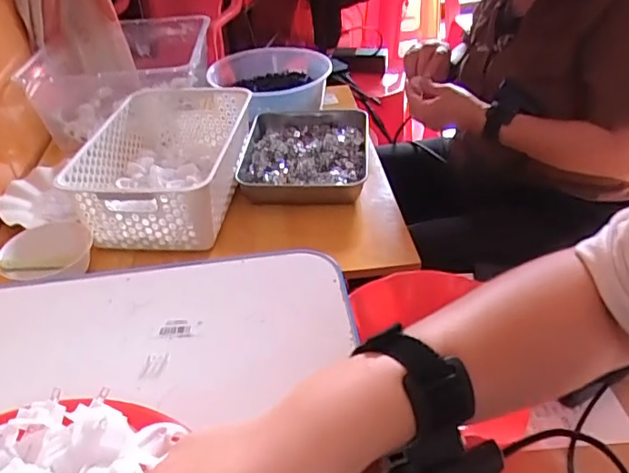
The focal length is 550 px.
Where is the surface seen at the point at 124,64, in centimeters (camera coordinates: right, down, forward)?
(-44.9, -40.6, 128.7)

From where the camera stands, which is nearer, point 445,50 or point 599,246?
point 599,246

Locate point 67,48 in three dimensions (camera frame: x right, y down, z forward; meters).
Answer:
(-0.524, -0.399, 1.160)

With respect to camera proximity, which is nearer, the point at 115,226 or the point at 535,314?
the point at 535,314

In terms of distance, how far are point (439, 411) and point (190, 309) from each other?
0.258 m

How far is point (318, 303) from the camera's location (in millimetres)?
470

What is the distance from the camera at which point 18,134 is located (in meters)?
1.060

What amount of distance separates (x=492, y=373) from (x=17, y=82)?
3.133 feet

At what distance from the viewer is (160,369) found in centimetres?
41.4

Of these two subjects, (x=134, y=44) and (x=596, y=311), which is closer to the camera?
(x=596, y=311)

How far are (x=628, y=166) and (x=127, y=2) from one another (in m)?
1.984

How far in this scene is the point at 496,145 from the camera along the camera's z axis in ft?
2.703

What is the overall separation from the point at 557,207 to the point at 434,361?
76.6 cm

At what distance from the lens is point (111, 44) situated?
123.9 cm

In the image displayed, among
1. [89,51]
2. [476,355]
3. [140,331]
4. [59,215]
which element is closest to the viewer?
[476,355]

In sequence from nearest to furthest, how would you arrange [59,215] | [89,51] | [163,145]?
[59,215], [163,145], [89,51]

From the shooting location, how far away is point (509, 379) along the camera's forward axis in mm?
301

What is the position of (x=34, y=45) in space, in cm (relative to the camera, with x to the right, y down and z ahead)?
(-53.7, -36.6, 105.0)

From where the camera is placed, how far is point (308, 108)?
1.054 m

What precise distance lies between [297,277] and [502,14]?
64.8 cm

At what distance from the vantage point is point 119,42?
1242 millimetres

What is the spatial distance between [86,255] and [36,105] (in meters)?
0.407

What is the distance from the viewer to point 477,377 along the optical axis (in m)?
0.294
